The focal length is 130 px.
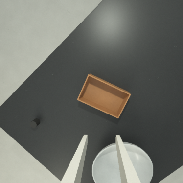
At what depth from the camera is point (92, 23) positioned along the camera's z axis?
0.354 metres

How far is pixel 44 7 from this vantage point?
0.991 m

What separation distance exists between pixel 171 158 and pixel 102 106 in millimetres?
288

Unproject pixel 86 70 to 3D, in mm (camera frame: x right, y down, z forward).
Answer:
(-12, -62, 378)

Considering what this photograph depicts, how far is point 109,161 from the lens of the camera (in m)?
0.419

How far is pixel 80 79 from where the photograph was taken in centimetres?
38.5

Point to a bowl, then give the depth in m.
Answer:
(110,168), 0.422 m

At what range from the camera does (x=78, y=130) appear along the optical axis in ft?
1.363

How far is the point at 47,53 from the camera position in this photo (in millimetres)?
1050

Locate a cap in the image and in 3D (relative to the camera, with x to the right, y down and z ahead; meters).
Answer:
(34, 122), at (-0.167, 0.095, 0.403)

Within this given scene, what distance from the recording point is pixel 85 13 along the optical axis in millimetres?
963

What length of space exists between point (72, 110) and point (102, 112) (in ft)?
0.308

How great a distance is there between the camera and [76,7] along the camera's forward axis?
0.964 meters

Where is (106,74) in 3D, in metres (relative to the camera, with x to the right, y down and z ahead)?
(0.046, -0.050, 0.373)

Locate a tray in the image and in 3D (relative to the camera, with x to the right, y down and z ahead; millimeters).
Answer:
[104,96], at (38, 14, 383)
